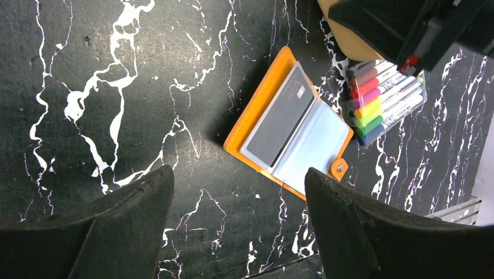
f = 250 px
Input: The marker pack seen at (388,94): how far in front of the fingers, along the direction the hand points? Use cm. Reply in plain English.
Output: Depth-wise, along the approach, the marker pack seen at (388,94) lies in front of the fingers by 15.6 cm.
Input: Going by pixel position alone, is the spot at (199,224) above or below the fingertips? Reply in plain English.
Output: In the picture, the spot at (199,224) is below the fingertips.
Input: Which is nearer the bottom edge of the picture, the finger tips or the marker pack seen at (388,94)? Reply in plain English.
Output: The finger tips are nearer the bottom of the picture than the marker pack seen at (388,94).
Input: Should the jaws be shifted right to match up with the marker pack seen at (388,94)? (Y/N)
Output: Y
